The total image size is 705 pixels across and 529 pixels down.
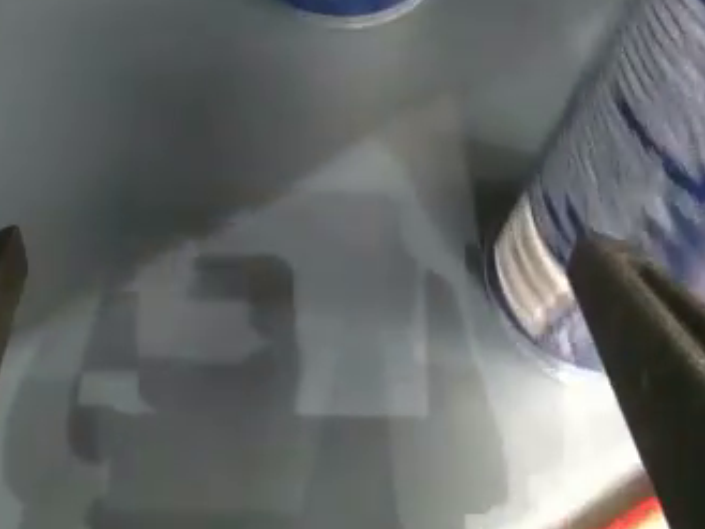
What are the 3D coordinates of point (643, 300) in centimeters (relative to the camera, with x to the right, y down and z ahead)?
(4.2, 0.5, 10.9)

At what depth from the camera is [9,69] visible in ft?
0.699

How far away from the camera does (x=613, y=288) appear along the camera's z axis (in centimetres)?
11.6

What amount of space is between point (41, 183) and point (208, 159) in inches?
2.05

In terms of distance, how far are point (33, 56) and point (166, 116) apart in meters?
0.049

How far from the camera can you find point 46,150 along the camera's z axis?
0.206 metres

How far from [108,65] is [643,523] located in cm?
20.3

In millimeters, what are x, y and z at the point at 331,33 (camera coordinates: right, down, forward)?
(-8, -76, 233)

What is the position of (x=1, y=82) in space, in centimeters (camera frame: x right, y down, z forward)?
(-11.3, -5.9, 21.1)

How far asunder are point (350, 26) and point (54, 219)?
0.375 feet

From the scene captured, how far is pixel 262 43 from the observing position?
0.229 meters

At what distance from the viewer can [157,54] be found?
0.222 meters

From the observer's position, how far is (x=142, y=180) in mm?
208

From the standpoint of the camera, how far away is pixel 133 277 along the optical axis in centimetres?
19.9

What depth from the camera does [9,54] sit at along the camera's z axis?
21.5 centimetres

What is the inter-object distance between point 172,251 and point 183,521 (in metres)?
0.077

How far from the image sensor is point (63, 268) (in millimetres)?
197

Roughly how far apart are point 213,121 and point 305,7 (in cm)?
4.9
